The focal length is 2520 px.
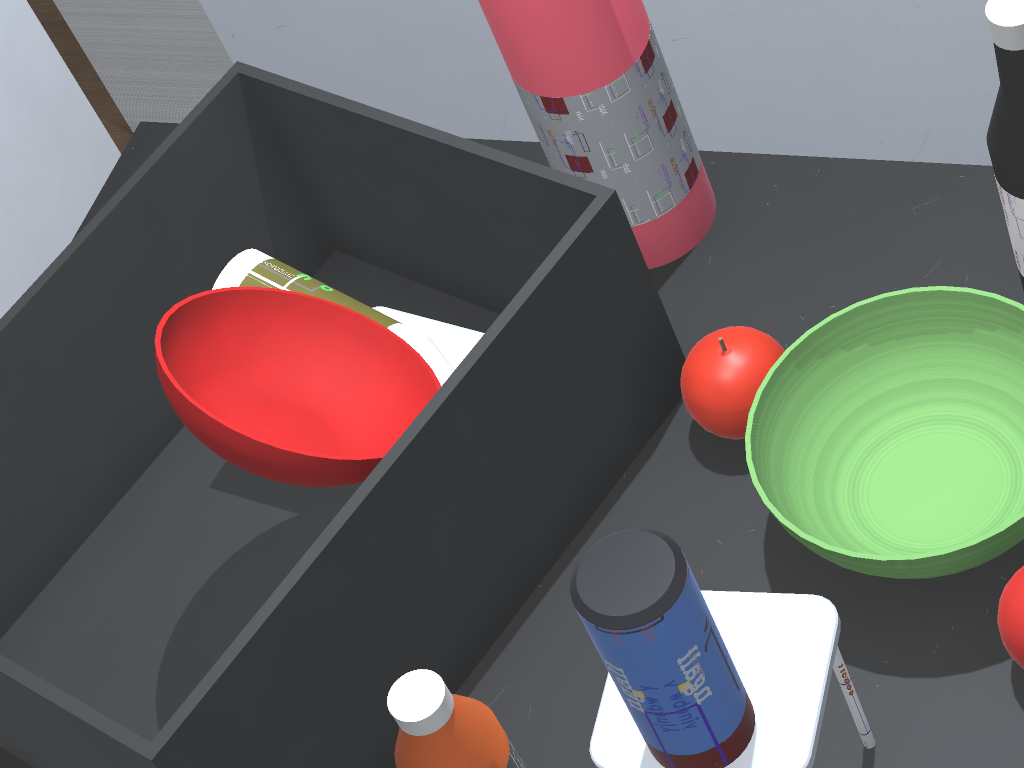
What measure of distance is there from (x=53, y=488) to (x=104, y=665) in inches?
4.54

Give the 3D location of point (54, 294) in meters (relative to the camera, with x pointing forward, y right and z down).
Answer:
(1.485, -0.270, -0.053)

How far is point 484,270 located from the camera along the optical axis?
1544 millimetres

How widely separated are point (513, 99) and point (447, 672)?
23.13 inches

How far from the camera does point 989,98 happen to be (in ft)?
5.491

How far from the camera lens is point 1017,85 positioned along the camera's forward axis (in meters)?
1.305

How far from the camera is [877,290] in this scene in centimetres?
150.0

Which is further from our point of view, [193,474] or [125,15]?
[125,15]

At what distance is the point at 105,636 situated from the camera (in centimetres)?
151.5

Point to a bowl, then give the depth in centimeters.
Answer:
(898, 433), 142.1 centimeters

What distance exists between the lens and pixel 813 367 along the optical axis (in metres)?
1.415

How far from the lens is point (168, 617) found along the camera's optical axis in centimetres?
150.9

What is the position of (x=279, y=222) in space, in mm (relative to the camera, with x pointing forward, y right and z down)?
(1614, -149, -104)

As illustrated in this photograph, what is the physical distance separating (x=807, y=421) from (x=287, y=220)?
0.393 metres

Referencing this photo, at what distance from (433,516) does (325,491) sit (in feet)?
0.667

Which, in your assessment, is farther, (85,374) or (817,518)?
(85,374)

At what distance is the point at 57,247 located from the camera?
71.88 inches

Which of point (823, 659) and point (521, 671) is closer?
point (823, 659)
